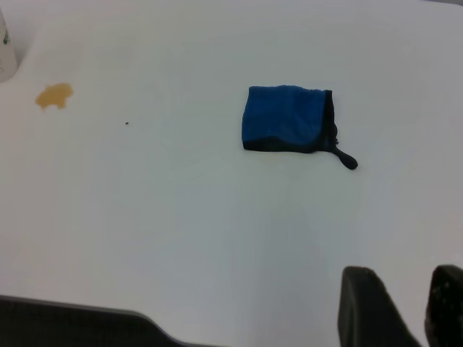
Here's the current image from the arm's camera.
### the depth at the rag? Report lengths in inches.
23.1 inches

### Across, is the stain bigger than 1 inch?
yes

